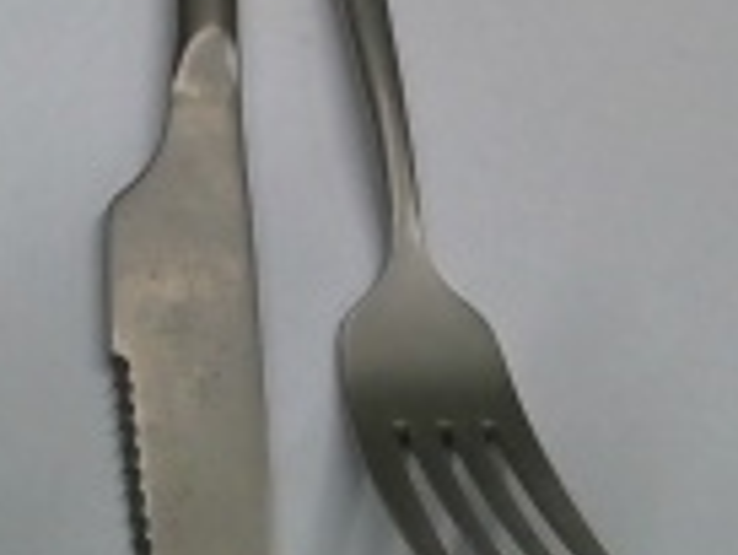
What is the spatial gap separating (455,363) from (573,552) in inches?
1.13

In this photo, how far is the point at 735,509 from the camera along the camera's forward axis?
0.533 ft

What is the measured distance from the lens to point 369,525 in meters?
0.149

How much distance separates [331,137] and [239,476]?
6.3cm

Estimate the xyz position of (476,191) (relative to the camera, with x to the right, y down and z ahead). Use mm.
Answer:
(16, -14, 187)

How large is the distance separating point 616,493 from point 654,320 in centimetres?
3.0

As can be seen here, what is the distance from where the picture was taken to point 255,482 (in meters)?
0.149

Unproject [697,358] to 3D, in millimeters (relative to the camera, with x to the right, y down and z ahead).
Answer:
(46, 11, 176)

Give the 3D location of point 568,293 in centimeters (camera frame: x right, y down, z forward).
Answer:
(2.9, 0.2, 17.9)

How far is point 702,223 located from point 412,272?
5.1cm

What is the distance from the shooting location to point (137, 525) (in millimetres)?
142

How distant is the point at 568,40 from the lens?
8.46 inches

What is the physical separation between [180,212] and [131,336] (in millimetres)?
23

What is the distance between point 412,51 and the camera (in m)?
0.205

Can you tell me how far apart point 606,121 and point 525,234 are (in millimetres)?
32

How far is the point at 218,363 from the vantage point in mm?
158

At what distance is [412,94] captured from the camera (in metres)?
0.198

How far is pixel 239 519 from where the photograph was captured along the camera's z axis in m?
0.145
